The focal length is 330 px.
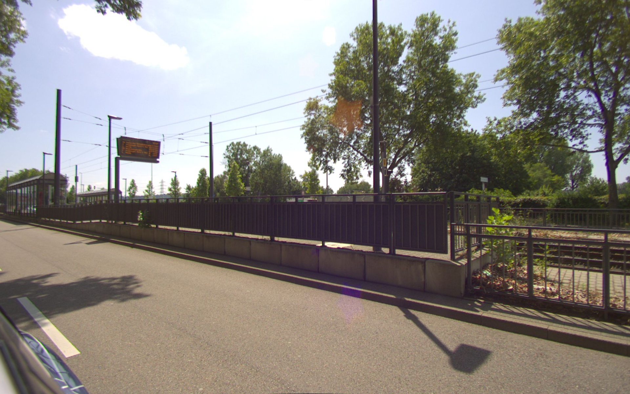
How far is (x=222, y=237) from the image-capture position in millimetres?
8090

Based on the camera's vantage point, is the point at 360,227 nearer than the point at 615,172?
Yes

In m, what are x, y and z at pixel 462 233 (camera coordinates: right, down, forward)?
(2.05, 0.49, 4.42)

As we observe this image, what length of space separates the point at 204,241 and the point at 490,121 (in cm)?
2601

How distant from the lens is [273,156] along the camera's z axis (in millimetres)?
78164

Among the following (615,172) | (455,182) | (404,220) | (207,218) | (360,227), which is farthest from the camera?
(455,182)

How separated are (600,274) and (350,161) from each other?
30.4 m

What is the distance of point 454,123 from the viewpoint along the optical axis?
31.4m

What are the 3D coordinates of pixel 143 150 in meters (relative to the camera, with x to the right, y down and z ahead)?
(-7.35, -1.96, 14.48)

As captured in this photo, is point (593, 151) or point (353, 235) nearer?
point (353, 235)

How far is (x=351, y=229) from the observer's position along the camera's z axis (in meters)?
5.67

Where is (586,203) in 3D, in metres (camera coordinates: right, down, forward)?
(19.08, 0.50, 22.58)

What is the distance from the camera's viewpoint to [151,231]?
10.7 m

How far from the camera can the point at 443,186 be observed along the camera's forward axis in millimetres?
55334

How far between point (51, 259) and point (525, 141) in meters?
28.0

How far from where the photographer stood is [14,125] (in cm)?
3434

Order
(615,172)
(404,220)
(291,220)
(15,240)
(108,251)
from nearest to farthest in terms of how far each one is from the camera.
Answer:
(404,220) → (291,220) → (108,251) → (15,240) → (615,172)

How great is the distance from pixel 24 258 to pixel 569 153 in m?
31.0

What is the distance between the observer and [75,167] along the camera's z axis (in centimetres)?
1743

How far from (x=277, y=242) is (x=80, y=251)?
711 centimetres

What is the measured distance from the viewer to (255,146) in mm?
79252

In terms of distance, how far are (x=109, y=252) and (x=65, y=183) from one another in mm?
20357

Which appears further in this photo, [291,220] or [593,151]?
[593,151]
